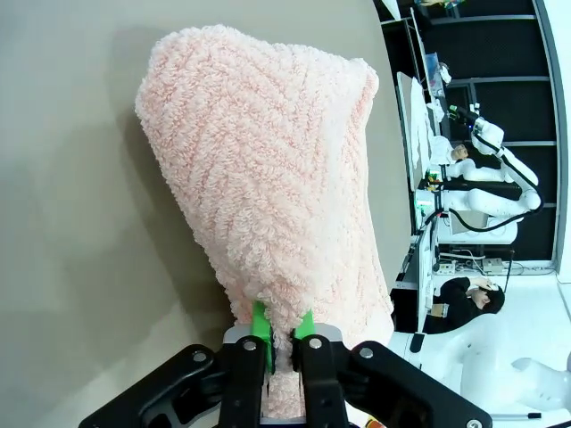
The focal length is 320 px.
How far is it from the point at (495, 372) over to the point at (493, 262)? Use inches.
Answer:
approximately 164.5 in
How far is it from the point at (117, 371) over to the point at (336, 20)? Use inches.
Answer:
approximately 17.6 in
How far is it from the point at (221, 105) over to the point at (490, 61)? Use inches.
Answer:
approximately 175.7 in
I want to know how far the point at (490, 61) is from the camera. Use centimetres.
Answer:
approximately 315.7 cm
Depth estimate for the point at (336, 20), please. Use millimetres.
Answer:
approximately 377 mm
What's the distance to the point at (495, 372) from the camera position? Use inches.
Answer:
approximately 20.4 in
